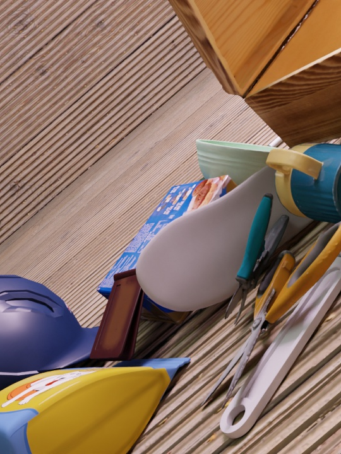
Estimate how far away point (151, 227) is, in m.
0.779
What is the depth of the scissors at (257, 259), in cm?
63.8
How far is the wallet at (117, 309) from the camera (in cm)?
71.3
